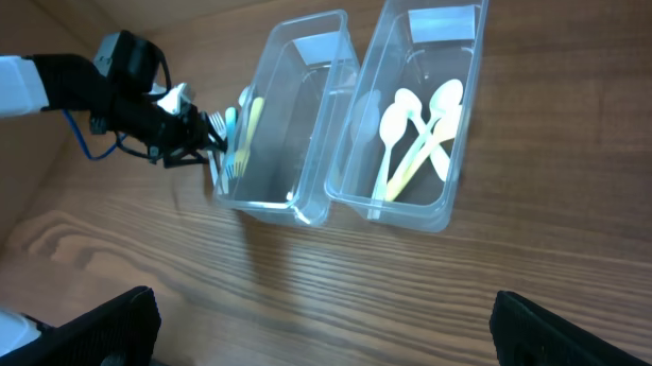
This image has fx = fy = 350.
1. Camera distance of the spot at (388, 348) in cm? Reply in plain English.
The spot at (388, 348) sits about 37.4 cm away.
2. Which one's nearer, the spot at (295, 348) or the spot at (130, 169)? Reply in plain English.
The spot at (295, 348) is closest.
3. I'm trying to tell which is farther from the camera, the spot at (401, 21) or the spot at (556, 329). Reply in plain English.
Farther: the spot at (401, 21)
